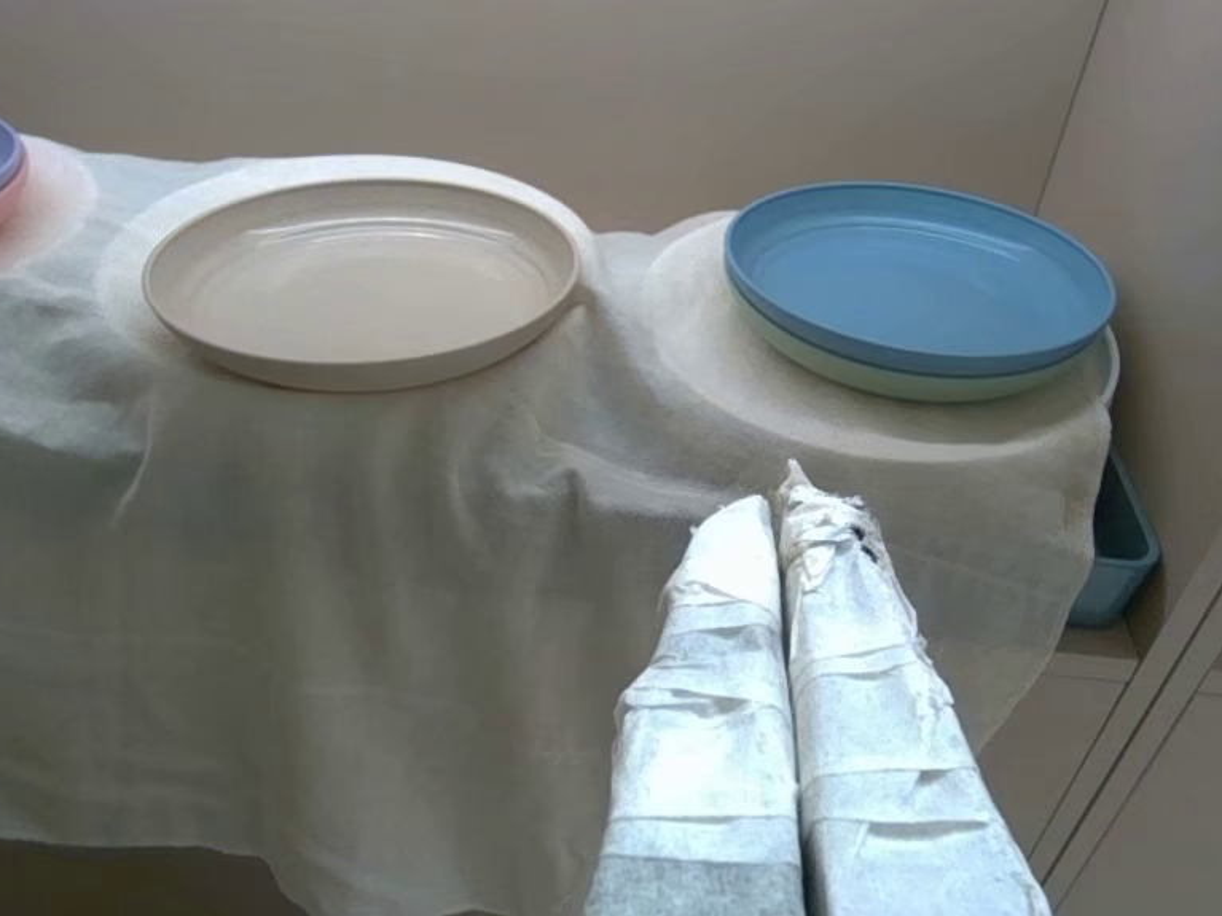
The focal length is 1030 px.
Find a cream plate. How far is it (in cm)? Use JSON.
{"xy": [364, 276], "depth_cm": 50.0}
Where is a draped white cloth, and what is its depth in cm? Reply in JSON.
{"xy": [147, 639], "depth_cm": 46.3}
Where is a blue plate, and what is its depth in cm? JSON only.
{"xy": [918, 284], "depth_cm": 53.3}
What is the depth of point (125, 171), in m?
0.561
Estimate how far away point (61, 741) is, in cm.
48.5
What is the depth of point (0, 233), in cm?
48.6
